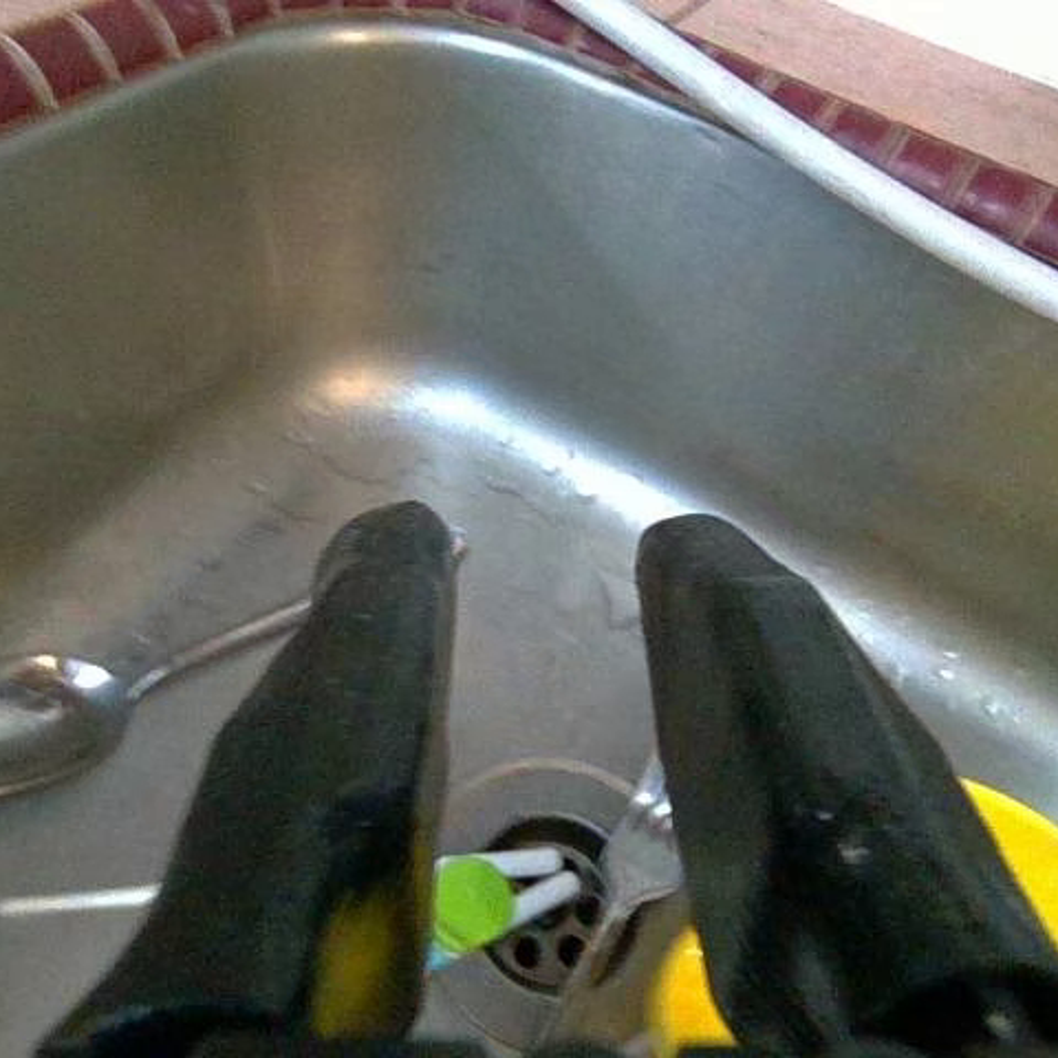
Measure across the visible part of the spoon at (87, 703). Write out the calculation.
Real size ≈ 3.3 cm
Endpoints: (78, 658), (99, 761)
Apparent size = √((99 − 78)² + (761 − 658)²) = 105 px
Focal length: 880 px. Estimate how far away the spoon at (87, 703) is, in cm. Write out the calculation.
Distance = focal length × real size / apparent size = 880 × 3.3 / 105 = 27.7 cm
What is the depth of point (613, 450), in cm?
31.3
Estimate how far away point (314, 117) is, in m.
0.257
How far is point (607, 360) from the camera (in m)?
0.290
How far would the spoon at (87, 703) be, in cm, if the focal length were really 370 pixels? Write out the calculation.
Distance = focal length × real size / apparent size = 370 × 3.3 / 105 = 11.6 cm
